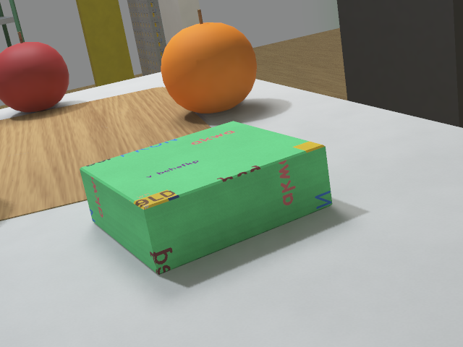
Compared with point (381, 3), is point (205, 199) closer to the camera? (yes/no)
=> yes
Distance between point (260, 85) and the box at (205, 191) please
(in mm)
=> about 319mm
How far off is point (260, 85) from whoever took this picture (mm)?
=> about 559mm
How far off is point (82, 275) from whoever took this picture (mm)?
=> about 261mm
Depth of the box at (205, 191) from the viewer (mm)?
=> about 253mm
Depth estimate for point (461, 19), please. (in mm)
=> about 2203mm
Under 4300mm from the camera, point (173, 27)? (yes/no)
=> yes
